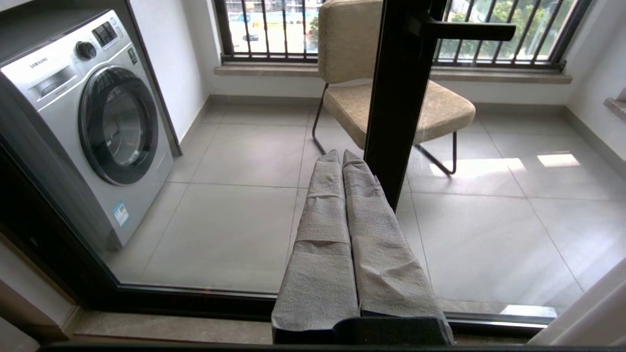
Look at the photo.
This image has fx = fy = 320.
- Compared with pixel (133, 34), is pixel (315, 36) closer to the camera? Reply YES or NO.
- NO
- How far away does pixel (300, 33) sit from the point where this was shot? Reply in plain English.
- 6.7 ft or so.
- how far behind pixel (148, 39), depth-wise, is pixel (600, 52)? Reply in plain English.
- About 1.3 ft further away.
